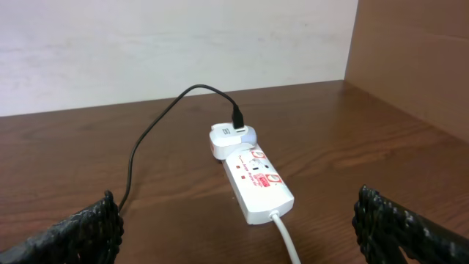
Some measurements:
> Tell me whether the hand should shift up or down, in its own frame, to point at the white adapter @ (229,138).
down
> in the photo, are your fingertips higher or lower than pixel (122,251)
higher
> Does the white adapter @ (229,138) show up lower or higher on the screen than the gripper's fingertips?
higher
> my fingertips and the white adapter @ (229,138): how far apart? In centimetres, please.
25.0cm
